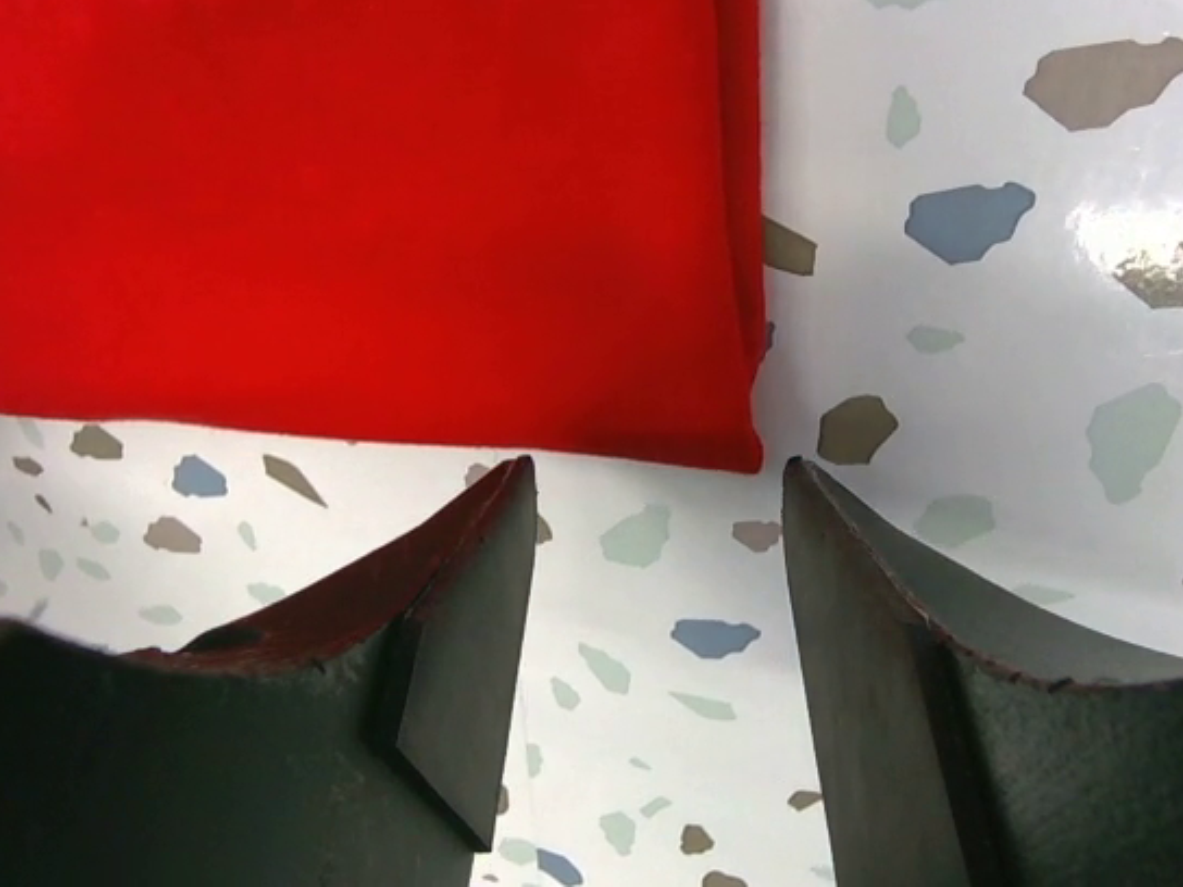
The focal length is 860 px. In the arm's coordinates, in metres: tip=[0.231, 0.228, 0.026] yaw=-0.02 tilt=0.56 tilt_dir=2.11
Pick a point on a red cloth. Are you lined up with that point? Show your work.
Red cloth: at (351, 138)
Spot straight below the gripper: (678, 450)
Error right in the picture ≈ -0.056 m
Error up in the picture ≈ 0.057 m
Picture right, in the arm's axes = (cos(yaw), sin(yaw)) = (cos(-0.02), sin(-0.02)) = (1.000, -0.020)
Picture up, in the arm's axes = (-sin(yaw), cos(yaw)) = (0.020, 1.000)
Move = error right × picture right + error up × picture up = -0.056 × (1.000, -0.020) + 0.057 × (0.020, 1.000) = (-0.055, 0.058) m
Goal = tip + move = (0.231, 0.228) + (-0.055, 0.058) = (0.176, 0.286) m
Length of the move = √((-0.055)² + 0.058²) = 0.080 m
Lined up (within 0.02 m)? 0.080 ≥ 0.02, so no
